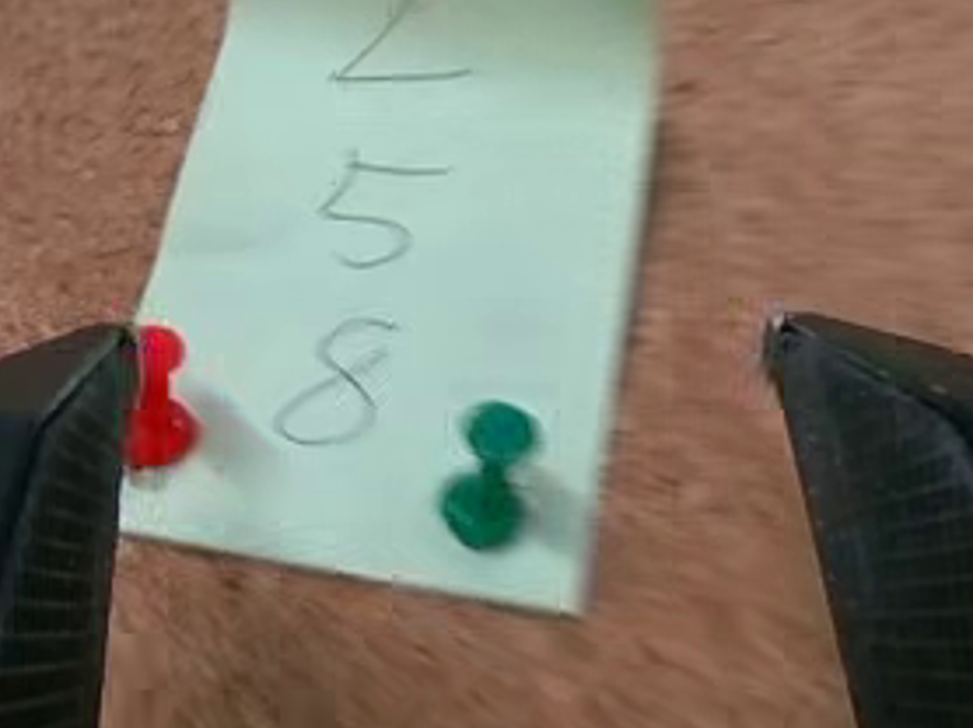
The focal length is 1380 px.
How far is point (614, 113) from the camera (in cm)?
15.9
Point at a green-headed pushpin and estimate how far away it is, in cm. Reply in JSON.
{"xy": [488, 470], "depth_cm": 12.4}
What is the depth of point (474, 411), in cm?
13.3
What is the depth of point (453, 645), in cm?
11.9
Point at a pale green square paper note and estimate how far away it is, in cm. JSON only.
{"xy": [421, 236], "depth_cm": 15.0}
